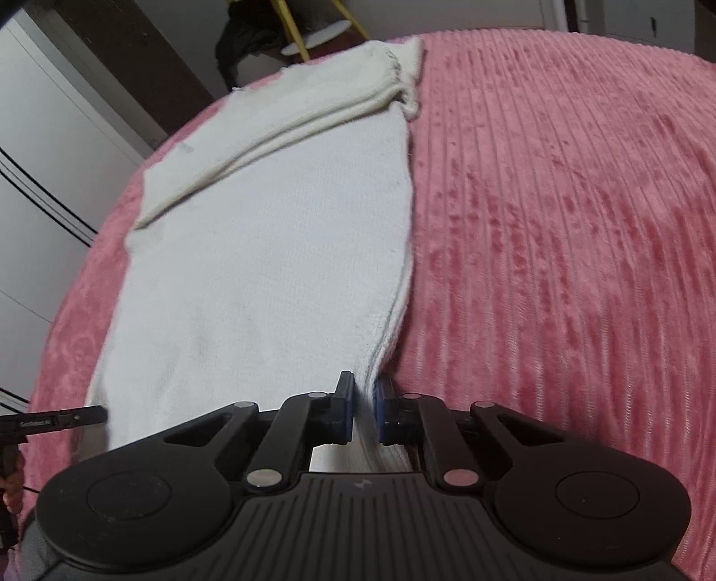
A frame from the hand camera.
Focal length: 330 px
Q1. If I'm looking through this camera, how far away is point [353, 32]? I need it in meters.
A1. around 1.364 m

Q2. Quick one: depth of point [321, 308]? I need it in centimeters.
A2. around 18.5 cm

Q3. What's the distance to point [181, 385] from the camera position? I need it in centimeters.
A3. around 18.6 cm

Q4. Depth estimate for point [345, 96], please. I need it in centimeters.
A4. around 29.1 cm

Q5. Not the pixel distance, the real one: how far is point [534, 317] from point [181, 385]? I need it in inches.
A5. around 8.1 in

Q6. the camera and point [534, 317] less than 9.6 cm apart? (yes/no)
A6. no

